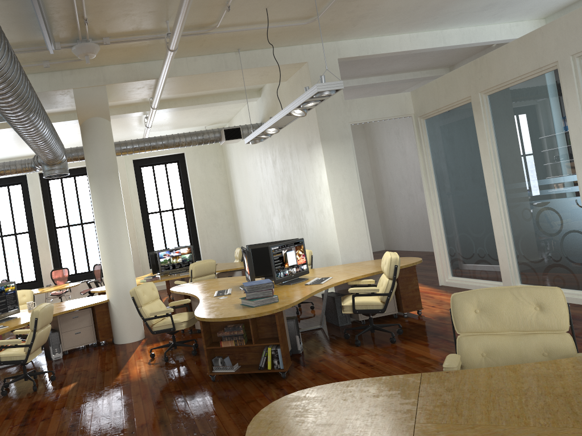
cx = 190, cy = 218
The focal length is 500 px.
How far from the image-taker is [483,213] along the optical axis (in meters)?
7.61

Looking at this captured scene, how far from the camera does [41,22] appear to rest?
5548 mm

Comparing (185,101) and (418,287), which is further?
(185,101)

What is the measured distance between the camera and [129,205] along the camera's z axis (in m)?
14.6

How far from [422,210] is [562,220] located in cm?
765

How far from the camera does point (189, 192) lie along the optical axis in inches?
603

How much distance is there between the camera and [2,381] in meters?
6.98

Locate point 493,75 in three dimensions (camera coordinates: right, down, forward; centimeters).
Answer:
(417, -196, 694)

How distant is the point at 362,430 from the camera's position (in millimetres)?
2106

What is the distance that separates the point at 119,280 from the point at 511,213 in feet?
19.3

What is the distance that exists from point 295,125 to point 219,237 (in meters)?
6.31

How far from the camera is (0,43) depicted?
4288 mm

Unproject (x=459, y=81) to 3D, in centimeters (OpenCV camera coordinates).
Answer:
(405, -206, 758)

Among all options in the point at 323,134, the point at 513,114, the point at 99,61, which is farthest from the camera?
the point at 323,134

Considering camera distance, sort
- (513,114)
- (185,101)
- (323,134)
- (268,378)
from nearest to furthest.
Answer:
(268,378)
(513,114)
(323,134)
(185,101)

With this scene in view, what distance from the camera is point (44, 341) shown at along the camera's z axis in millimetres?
6529

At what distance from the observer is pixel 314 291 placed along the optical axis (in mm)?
5764

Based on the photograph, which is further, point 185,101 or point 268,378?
point 185,101

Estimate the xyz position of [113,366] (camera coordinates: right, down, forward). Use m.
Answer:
(-1.03, 2.01, 6.80)

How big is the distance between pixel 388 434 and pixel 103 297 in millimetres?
7061

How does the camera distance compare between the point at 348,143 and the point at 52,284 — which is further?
the point at 52,284

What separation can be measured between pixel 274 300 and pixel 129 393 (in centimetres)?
188

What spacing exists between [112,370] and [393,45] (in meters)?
7.10
